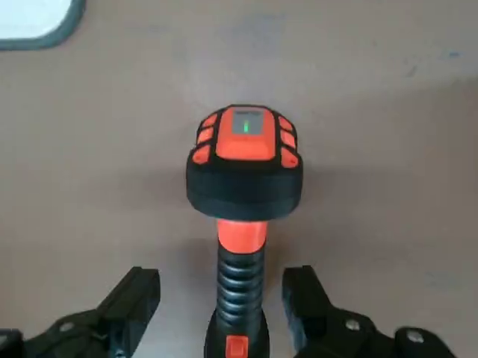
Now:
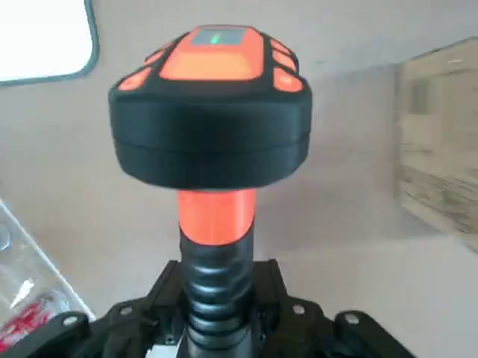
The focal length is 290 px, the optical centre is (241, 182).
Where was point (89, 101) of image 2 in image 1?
[60, 91]
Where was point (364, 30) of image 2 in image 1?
out of view
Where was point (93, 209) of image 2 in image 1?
[49, 267]
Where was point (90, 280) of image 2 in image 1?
out of view
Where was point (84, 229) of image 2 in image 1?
[29, 299]
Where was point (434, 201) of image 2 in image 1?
out of view
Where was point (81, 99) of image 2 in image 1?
[46, 86]
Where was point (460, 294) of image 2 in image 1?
out of view
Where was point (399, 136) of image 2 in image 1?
out of view
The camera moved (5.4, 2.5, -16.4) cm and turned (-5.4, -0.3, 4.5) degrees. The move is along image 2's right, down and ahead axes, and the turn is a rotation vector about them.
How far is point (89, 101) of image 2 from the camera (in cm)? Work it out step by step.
In image 1: (60, 91)
Lens distortion: small
With the camera's turn undone = (60, 91) rotated by (5.4, 0.3, -4.5) degrees = (48, 75)
Disparity in x = 48 - 89 = -41 px
Pixels from centre = 48 - 241 = -193 px
Depth = (focal length · move right - pixels from centre · move ahead) / disparity = (290 · 5.4 - (-193) · (-16.4)) / (-41) = (1566 - 3165.2) / (-41) = -1599.2 / (-41) = 39.0 cm
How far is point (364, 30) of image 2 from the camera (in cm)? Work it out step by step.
In image 1: out of view, so can't triangulate
Depth ≈ 36.6 cm
